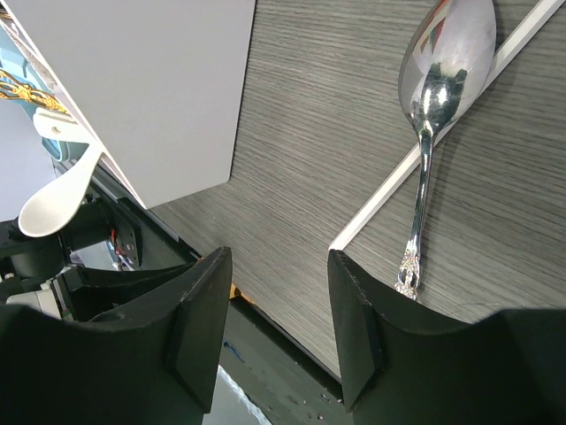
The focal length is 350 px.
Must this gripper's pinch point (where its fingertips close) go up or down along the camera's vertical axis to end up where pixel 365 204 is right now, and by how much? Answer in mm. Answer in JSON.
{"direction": "up", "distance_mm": 22}

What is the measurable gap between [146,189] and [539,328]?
220 millimetres

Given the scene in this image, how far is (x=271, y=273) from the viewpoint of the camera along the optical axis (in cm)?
27.5

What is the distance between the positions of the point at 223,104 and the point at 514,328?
0.218 m

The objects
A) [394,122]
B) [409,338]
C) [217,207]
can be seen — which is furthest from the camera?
[217,207]

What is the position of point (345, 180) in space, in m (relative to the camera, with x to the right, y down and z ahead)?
(0.034, -0.018, 0.196)

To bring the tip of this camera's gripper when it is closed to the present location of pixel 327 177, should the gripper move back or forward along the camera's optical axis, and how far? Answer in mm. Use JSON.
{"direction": "forward", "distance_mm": 55}

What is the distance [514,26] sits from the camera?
0.122 m

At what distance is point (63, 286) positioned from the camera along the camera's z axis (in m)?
0.270

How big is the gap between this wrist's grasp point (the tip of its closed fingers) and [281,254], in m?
0.110

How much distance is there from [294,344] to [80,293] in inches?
7.17

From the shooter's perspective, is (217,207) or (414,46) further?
(217,207)

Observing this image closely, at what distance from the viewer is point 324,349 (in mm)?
256

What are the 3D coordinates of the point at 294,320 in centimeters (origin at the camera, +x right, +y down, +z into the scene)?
(0.8, 8.4, 27.1)

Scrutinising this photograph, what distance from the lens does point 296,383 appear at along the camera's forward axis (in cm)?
29.6

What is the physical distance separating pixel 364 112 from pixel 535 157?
7.6 centimetres

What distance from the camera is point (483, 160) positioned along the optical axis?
0.142 metres

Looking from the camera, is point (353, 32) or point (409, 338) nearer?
point (409, 338)

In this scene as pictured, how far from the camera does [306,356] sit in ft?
0.949

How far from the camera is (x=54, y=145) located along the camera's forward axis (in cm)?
52.3

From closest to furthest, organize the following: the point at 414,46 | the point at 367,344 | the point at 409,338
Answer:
the point at 409,338 < the point at 367,344 < the point at 414,46

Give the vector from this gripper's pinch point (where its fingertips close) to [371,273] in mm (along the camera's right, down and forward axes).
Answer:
(54, 18, 53)

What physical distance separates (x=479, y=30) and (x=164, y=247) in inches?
14.98

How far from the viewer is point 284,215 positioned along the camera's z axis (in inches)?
9.55

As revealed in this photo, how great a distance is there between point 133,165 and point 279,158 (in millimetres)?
90

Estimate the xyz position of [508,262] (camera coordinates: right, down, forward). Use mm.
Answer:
(96, 21, 147)

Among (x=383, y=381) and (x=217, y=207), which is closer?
(x=383, y=381)
